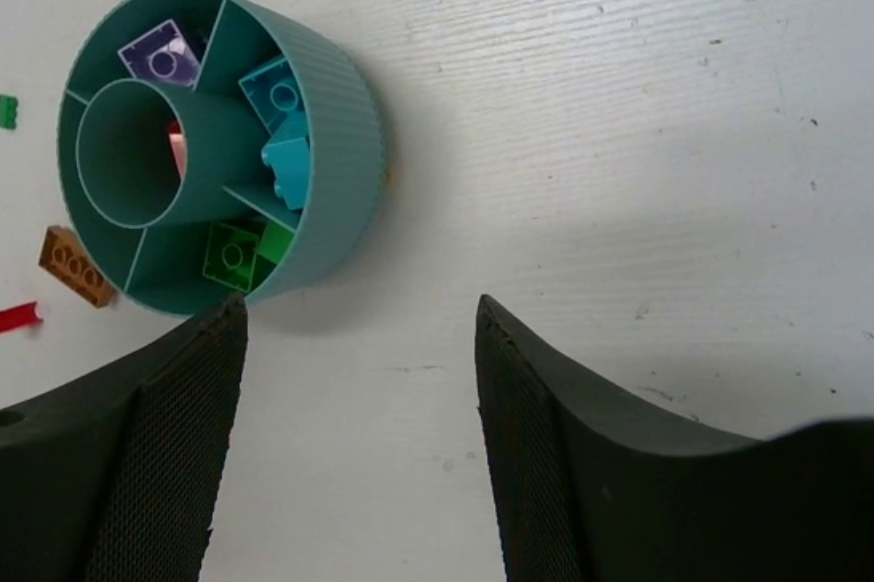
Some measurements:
Do we move right or left to line up with the small red lego at [18, 317]?
1) left 2) right
-> 1)
What's the distance to the orange lego at [63, 259] from the camera position?
1) 443 mm 2) 265 mm 3) 159 mm
-> 1)
Is the orange lego at [63, 259] left or right of the robot hand?
1) left 2) right
-> 1)
fingertips to the small red lego at [18, 317], forward component along the approach axis only?
1) 161 mm 2) 284 mm 3) 91 mm
-> 1)
